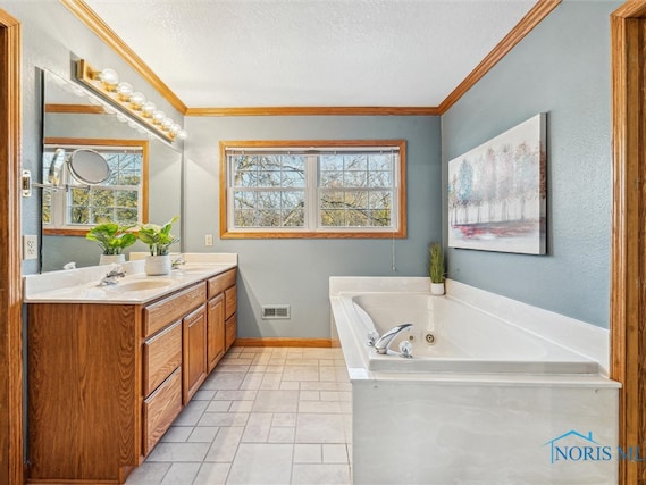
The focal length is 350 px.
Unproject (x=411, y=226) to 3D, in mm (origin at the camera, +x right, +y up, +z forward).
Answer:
(851, 154, 3388)

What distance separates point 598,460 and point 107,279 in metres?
2.50

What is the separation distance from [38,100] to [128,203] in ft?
3.12

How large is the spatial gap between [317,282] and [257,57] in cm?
198

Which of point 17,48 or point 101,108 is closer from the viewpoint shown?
point 17,48

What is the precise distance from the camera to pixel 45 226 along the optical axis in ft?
5.38

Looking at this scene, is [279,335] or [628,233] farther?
[279,335]

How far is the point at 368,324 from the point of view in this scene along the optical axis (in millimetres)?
2398

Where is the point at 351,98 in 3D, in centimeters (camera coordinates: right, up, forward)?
(25, 128, 309)

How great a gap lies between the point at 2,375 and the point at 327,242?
248cm

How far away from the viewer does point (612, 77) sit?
4.89 feet

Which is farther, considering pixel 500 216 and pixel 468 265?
pixel 468 265

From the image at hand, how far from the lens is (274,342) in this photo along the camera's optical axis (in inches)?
132

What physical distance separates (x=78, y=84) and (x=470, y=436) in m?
2.61

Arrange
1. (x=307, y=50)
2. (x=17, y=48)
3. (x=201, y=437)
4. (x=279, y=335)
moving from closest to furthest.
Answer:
1. (x=17, y=48)
2. (x=201, y=437)
3. (x=307, y=50)
4. (x=279, y=335)

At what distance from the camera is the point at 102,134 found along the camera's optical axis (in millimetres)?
2139

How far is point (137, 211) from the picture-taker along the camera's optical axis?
256 cm

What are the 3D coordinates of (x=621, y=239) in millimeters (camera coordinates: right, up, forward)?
(1198, 14, 1447)

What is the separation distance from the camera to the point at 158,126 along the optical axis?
275 centimetres

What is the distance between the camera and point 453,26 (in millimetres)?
2076

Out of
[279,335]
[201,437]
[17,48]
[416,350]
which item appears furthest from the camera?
[279,335]

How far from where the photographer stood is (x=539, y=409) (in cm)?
142

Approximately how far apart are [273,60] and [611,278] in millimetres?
2294
